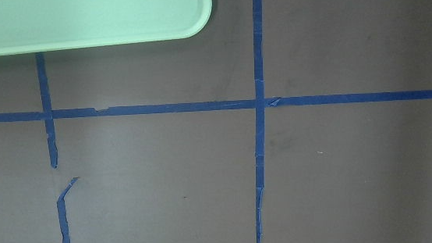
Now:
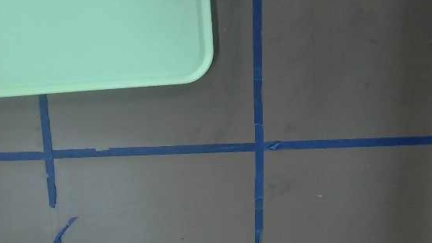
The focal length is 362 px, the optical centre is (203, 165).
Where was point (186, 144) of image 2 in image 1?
[186, 101]
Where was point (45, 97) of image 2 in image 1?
[41, 55]
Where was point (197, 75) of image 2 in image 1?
[195, 29]
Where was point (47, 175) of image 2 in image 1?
[48, 136]
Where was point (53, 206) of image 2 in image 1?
[55, 167]
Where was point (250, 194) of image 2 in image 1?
[251, 152]
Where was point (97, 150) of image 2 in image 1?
[96, 109]
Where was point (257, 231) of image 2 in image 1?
[258, 189]
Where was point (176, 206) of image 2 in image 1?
[177, 165]
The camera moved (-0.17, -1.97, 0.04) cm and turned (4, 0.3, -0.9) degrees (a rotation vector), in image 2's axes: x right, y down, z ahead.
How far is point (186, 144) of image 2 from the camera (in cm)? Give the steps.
Match in image 1: (186, 101)
Lens distortion: small
Corrected for the turn = (186, 101) rotated by (-4, -0.3, 0.9) degrees = (185, 127)
Disparity in y = 127 - 144 = -17 px
Pixels from centre = 127 - 165 = -38 px
Depth = (focal length · move down - pixels from centre · move ahead) / disparity = (362 · (-1.97) - (-38) · 0.04) / (-17) = (-713.14 - (-1.52)) / (-17) = -711.62 / (-17) = 41.9 cm
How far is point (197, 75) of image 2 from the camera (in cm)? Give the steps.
Match in image 1: (195, 29)
Lens distortion: small
Corrected for the turn = (195, 29) rotated by (-4, -0.3, 0.9) degrees = (195, 57)
Disparity in y = 57 - 75 = -18 px
Pixels from centre = 57 - 165 = -108 px
Depth = (focal length · move down - pixels from centre · move ahead) / disparity = (362 · (-1.97) - (-108) · 0.04) / (-18) = (-713.14 - (-4.32)) / (-18) = -708.82 / (-18) = 39.4 cm
